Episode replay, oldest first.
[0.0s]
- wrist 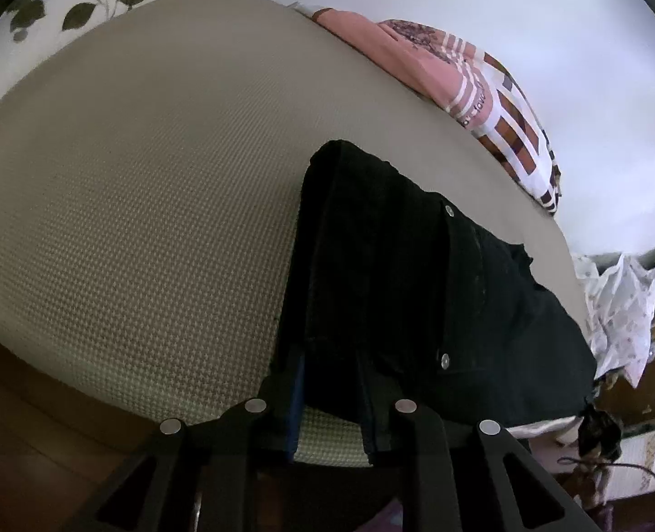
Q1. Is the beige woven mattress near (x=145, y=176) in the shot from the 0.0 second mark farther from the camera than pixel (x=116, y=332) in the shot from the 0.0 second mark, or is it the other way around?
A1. the beige woven mattress near (x=145, y=176) in the shot from the 0.0 second mark

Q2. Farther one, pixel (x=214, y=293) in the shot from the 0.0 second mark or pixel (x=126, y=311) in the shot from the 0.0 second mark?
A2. pixel (x=214, y=293) in the shot from the 0.0 second mark

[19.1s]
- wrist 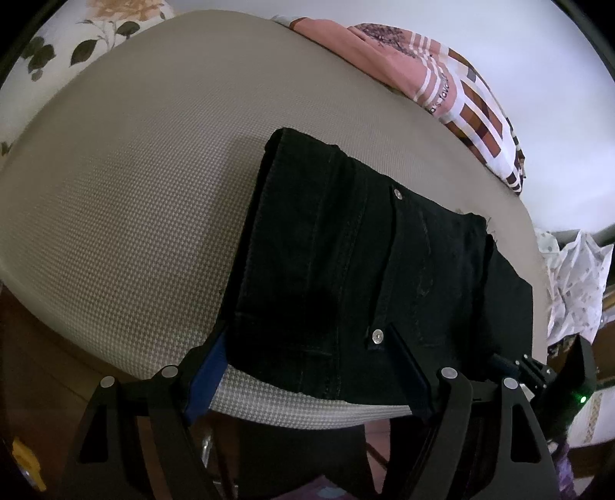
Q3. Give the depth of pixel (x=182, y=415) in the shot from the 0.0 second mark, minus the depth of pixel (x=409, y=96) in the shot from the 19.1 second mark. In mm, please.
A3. -232 millimeters

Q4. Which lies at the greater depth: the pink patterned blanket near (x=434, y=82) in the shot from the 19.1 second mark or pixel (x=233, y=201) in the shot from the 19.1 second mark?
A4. the pink patterned blanket near (x=434, y=82) in the shot from the 19.1 second mark

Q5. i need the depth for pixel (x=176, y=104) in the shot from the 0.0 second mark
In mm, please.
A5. about 165 millimeters

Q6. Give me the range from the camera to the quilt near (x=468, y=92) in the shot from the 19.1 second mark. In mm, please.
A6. about 309 millimeters

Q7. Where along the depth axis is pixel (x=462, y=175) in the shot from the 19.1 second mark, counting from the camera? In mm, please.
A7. about 337 millimeters

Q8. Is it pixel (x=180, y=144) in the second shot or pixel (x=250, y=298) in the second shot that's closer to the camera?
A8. pixel (x=250, y=298) in the second shot

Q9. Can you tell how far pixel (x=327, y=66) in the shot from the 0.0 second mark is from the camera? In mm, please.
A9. about 289 millimeters

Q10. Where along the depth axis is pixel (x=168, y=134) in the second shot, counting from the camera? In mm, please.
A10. about 156 millimeters

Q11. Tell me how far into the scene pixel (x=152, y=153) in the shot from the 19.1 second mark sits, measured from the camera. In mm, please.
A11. about 147 millimeters

